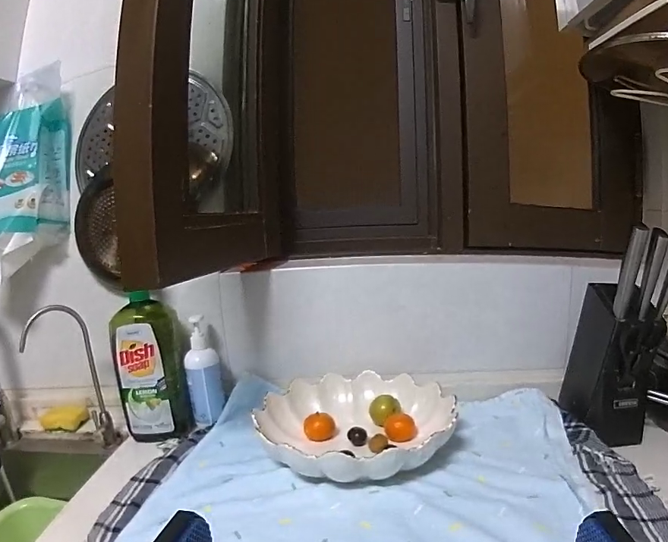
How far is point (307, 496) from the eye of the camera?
0.519 meters

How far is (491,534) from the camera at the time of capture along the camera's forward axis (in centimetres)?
40.7

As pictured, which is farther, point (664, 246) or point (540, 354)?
point (540, 354)

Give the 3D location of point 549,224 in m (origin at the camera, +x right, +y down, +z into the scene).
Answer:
(0.387, -0.100, 0.793)

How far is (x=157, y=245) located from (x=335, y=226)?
47.2 centimetres

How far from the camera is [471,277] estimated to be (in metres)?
0.750

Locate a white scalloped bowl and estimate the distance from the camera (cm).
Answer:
[356,424], 70.2 cm

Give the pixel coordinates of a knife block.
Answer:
(615, 370)

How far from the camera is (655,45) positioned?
420 millimetres

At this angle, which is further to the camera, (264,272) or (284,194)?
(284,194)

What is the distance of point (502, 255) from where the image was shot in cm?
79.1

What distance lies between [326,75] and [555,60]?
0.438m

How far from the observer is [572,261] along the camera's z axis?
75.5 centimetres

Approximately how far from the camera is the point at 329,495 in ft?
1.700

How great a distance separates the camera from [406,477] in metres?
0.544

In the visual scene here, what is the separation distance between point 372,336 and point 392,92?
1.571 ft

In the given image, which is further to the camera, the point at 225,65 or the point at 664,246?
the point at 225,65

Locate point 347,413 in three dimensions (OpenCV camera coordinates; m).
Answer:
(0.020, 0.228, 0.726)

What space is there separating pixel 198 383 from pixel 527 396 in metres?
0.539
